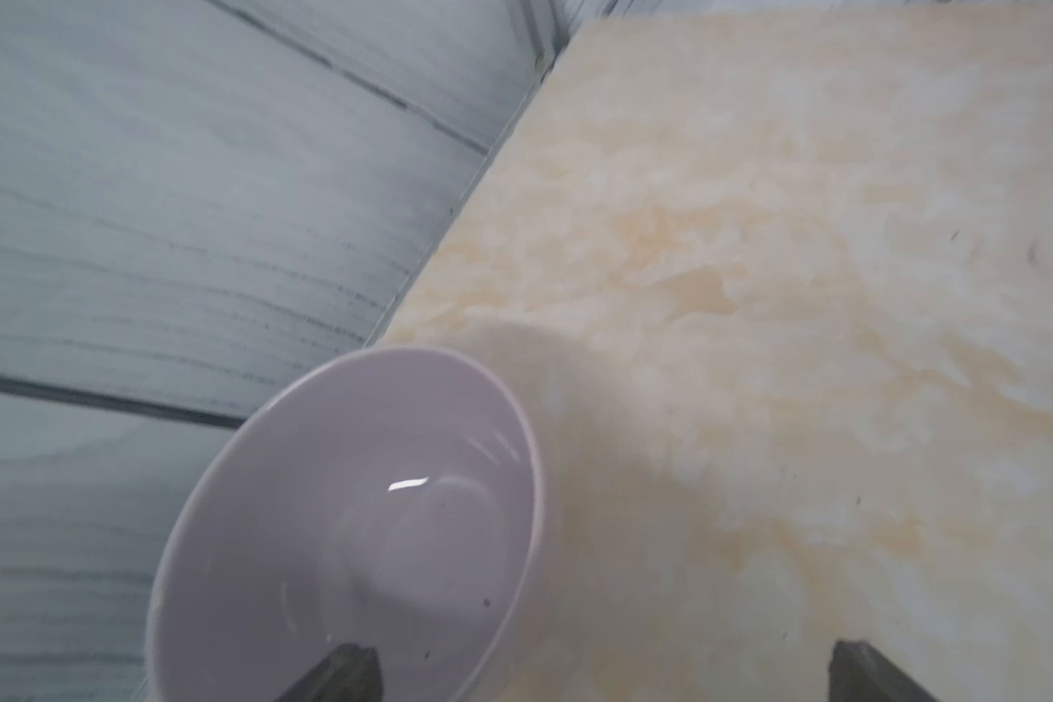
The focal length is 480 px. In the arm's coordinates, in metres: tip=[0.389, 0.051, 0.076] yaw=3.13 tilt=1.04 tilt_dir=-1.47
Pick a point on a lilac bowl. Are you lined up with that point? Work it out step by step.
Lilac bowl: at (347, 524)
Where the gripper would land if lowered straight down: (617, 656)
Gap right in the image: about -0.098 m
Gap up in the image: about 0.041 m
Image right, in the arm's axes = (cos(yaw), sin(yaw)) = (cos(3.13), sin(3.13)) = (-1.000, 0.012)
Image up, in the arm's axes = (-sin(yaw), cos(yaw)) = (-0.012, -1.000)
Move = gap right * image right + gap up * image up = -0.098 * (-1.000, 0.012) + 0.041 * (-0.012, -1.000) = (0.098, -0.042) m
Target = tip + move = (0.389, 0.051) + (0.098, -0.042) = (0.487, 0.009) m
Length of the move = sqrt(0.098^2 + (-0.042)^2) = 0.107 m
Lined up (within 0.02 m)? 0.107 >= 0.02, so no
